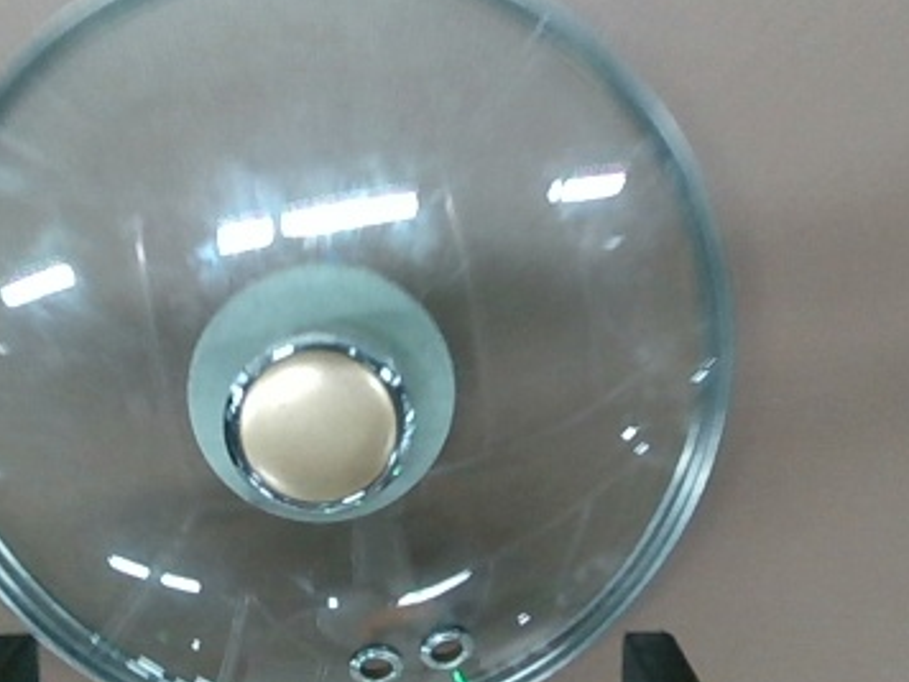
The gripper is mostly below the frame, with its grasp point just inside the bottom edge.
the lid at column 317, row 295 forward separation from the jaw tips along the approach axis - 92 millimeters
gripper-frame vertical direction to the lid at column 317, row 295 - up
